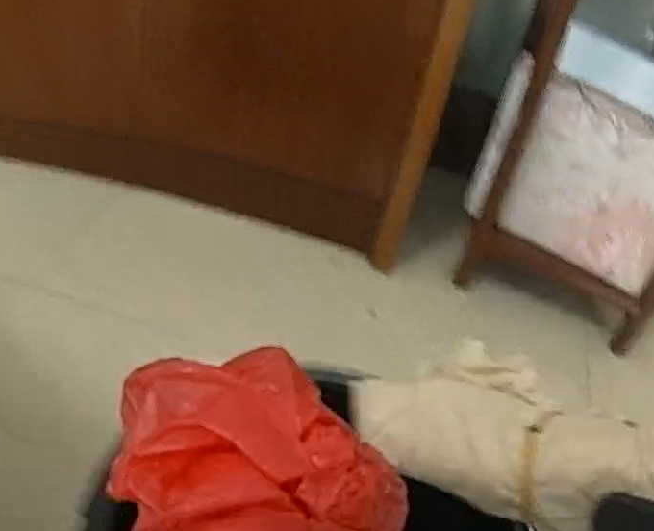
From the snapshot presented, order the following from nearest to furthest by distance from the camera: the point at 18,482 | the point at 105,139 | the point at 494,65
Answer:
the point at 18,482 < the point at 105,139 < the point at 494,65

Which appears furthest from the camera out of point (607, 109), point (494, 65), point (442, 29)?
point (494, 65)

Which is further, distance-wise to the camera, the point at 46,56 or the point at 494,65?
the point at 494,65

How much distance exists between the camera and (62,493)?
484 millimetres

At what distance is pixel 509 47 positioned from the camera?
1.041 m

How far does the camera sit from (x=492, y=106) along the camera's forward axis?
111.3 centimetres

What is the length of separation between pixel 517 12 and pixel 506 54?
90 mm

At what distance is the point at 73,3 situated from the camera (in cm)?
73.8

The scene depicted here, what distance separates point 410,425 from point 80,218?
0.774 meters

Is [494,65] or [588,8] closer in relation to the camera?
[588,8]

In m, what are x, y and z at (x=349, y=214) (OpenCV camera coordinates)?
(0.032, -0.074, 0.841)

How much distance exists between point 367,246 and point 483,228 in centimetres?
17.1

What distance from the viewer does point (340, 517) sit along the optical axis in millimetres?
110

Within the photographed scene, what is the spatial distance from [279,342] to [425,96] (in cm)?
35.4

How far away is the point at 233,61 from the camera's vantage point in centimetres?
74.7

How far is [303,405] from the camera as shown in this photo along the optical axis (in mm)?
125

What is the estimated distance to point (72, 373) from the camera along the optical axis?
1.980 ft

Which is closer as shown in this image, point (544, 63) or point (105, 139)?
point (544, 63)

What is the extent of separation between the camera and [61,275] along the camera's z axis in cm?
72.7

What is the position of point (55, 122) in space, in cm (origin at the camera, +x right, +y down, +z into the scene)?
(-42.7, -25.5, 87.2)

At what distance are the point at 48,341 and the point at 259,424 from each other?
23.82 inches

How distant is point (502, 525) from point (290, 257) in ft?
1.914

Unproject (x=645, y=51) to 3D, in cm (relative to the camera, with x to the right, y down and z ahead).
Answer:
(58.9, -43.7, 94.0)
